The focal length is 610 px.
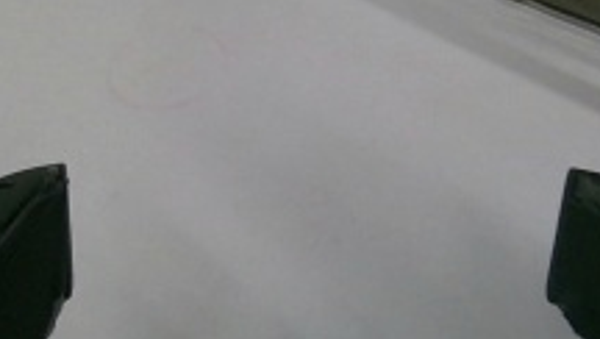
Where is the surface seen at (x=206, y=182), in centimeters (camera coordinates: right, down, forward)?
(-2.6, 0.3, 16.4)

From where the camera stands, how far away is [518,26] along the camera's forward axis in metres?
0.195

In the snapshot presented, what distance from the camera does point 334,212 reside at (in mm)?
156

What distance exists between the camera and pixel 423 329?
0.136 meters

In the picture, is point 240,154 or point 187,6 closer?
point 240,154

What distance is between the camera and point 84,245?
0.501 feet

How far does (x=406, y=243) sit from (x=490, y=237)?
20 mm

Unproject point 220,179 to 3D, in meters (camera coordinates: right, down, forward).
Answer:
(-0.022, 0.003, 0.164)

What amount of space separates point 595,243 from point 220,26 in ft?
0.485

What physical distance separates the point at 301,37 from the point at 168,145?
5.9 cm

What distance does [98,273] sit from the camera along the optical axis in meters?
0.148

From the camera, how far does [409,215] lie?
0.506 ft

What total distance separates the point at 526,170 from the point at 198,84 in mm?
97

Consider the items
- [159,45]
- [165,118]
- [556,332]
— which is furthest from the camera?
[159,45]

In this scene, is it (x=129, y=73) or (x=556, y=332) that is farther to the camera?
(x=129, y=73)

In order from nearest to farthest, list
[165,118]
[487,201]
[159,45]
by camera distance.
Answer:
[487,201]
[165,118]
[159,45]

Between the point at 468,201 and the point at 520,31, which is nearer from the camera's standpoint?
the point at 468,201

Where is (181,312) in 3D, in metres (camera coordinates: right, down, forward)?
(-0.028, 0.033, 0.140)

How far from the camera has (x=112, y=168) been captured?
168 millimetres

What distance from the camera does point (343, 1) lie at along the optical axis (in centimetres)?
20.9

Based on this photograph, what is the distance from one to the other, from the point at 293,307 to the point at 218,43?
0.097m

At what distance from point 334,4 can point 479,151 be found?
0.076m

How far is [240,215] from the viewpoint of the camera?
157mm
